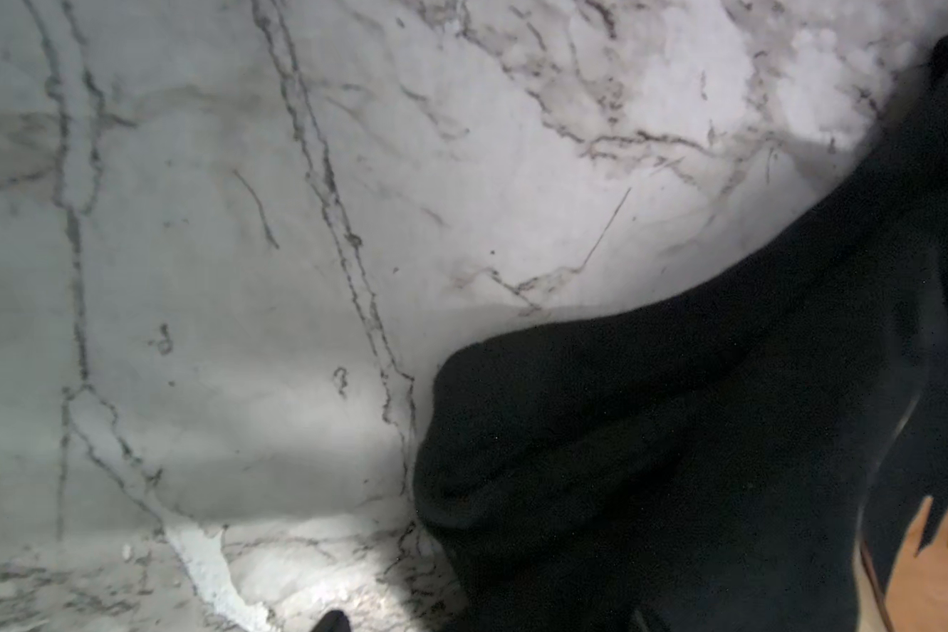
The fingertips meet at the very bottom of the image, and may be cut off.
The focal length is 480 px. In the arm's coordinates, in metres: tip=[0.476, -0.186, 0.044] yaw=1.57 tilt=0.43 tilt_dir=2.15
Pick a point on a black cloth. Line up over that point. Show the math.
Black cloth: pixel (670, 454)
Where the gripper would land: (454, 569)
Offset right in the picture ≈ 0.056 m
Offset up in the picture ≈ 0.021 m
Picture right, in the arm's axes = (cos(yaw), sin(yaw)) = (cos(1.57), sin(1.57)) = (0.001, 1.000)
Picture up, in the arm's axes = (-sin(yaw), cos(yaw)) = (-1.000, 0.001)
Move = offset right · picture right + offset up · picture up = 0.056 · (0.001, 1.000) + 0.021 · (-1.000, 0.001) = (-0.021, 0.056) m
New position = tip + move = (0.476, -0.186) + (-0.021, 0.056) = (0.455, -0.130) m
Length of the move = √((-0.021)² + 0.056²) = 0.060 m
Already lined up (within 0.02 m)? 0.060 ≥ 0.02, so no
